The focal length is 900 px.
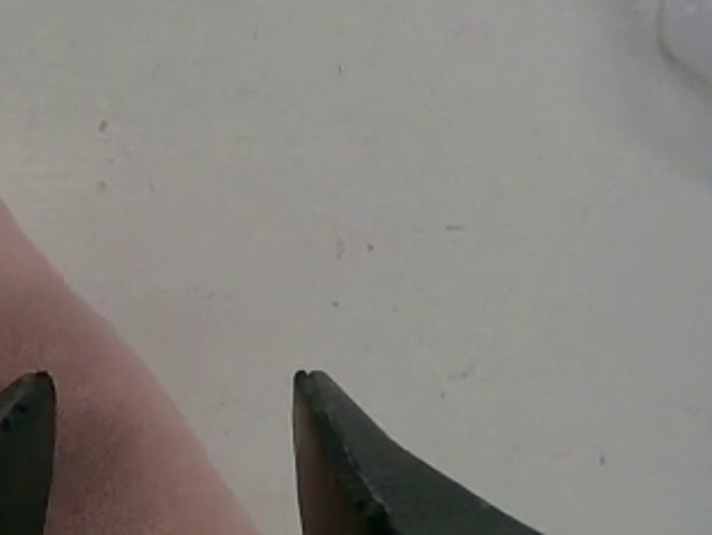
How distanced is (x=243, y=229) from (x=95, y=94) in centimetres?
6.7

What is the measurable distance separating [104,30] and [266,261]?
0.093 meters

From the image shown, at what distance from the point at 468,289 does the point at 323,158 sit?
0.089 m

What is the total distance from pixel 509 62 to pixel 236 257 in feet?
0.561

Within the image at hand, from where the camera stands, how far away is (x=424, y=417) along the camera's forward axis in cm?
35.2

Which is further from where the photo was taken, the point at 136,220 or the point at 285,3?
the point at 285,3

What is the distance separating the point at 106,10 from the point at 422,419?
7.54 inches

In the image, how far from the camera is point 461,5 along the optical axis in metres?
0.377

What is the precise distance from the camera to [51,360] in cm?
16.8

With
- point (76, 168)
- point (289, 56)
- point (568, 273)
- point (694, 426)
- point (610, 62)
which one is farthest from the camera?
point (694, 426)

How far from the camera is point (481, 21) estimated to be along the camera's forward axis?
386 mm

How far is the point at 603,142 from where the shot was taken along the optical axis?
44.5 cm

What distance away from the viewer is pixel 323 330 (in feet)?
1.044

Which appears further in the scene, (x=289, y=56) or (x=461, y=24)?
(x=461, y=24)

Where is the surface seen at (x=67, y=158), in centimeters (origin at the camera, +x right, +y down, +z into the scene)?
(-8.4, -3.2, 25.2)

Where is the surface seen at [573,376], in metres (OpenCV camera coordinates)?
(0.096, 0.048, 0.420)

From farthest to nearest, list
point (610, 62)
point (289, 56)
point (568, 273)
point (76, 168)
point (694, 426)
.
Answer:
point (694, 426), point (610, 62), point (568, 273), point (289, 56), point (76, 168)

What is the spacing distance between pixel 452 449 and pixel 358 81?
0.148 meters

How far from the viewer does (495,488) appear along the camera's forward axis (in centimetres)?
37.9

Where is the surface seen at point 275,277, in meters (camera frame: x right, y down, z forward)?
(-0.028, 0.003, 0.304)

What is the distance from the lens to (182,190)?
279mm

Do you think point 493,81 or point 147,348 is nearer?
point 147,348

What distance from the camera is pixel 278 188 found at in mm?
306
